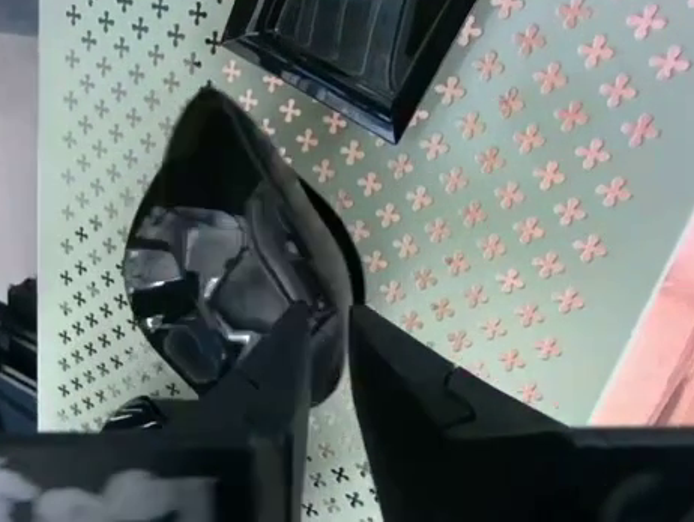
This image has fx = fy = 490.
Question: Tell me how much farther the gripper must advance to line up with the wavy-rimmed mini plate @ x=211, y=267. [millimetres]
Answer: 43 millimetres

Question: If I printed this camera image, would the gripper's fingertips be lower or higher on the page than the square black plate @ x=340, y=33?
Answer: lower

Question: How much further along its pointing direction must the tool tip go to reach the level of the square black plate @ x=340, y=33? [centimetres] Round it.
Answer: 5 centimetres

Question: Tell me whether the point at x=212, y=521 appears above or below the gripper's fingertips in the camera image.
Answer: below

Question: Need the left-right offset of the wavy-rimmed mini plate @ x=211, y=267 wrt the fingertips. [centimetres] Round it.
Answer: left by 4 centimetres

